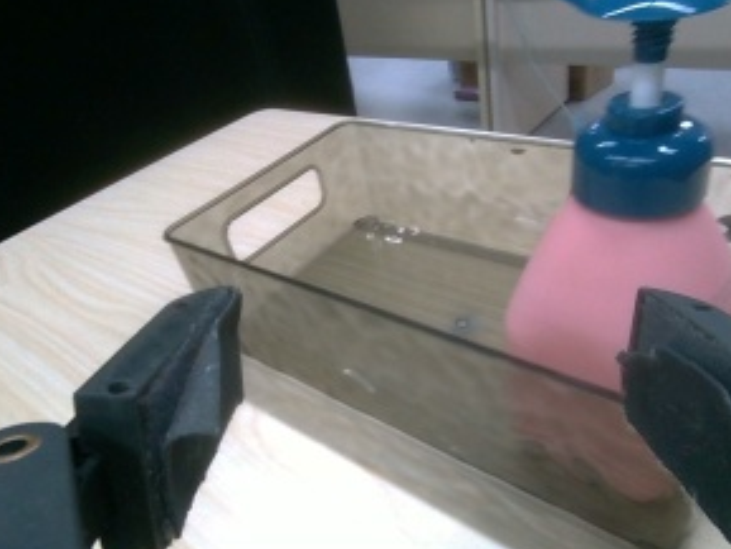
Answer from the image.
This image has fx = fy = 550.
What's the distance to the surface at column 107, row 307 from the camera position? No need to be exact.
39 cm, roughly.

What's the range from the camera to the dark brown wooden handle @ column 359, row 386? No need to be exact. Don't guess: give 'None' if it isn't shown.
None

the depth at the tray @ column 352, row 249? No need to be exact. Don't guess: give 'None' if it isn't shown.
38 cm or so.

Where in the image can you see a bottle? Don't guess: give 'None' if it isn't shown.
column 618, row 274

